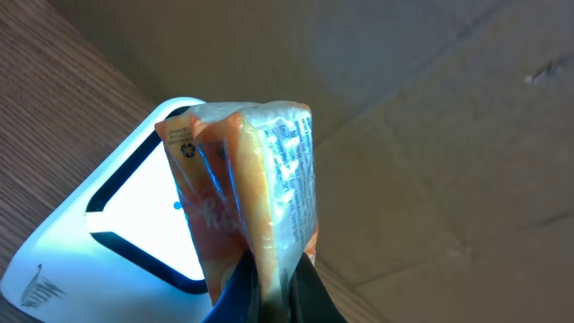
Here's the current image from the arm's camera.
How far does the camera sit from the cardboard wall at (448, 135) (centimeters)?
19.6 cm
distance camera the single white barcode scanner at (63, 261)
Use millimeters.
118 mm
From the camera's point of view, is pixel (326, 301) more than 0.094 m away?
no
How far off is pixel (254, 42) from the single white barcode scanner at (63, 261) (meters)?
0.174 m
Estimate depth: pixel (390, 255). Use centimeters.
27.1 cm
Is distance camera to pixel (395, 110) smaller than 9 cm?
no
